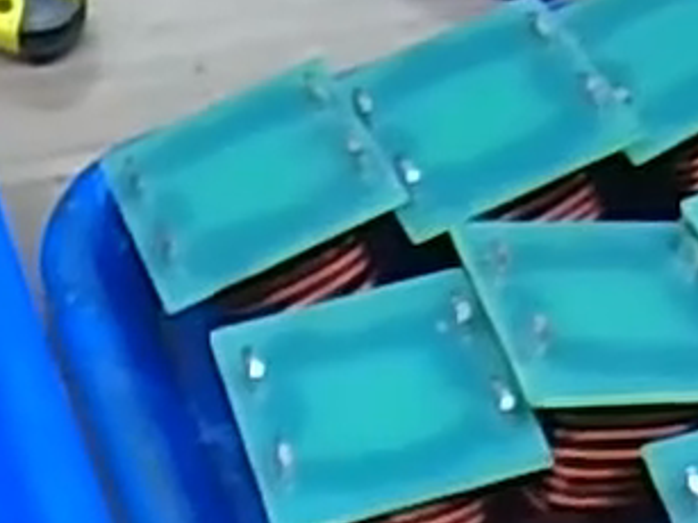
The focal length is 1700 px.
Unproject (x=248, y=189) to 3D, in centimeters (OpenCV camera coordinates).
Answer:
(-1.8, -1.3, 31.1)

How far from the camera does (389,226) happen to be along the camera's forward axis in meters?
0.308

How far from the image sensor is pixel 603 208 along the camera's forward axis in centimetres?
32.2

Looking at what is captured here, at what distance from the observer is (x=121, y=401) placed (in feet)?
1.013

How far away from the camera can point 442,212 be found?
1.005ft

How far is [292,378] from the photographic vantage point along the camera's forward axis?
28.7 centimetres

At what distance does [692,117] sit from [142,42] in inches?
5.77

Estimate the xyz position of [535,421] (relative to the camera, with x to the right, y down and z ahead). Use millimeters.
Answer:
(31, 26, 279)

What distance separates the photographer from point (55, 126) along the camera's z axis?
0.399m

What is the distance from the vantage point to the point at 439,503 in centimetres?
27.7

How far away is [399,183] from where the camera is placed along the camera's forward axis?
0.306m

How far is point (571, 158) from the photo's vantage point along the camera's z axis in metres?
0.312

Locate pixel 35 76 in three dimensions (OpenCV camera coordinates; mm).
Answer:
(-75, -44, 405)
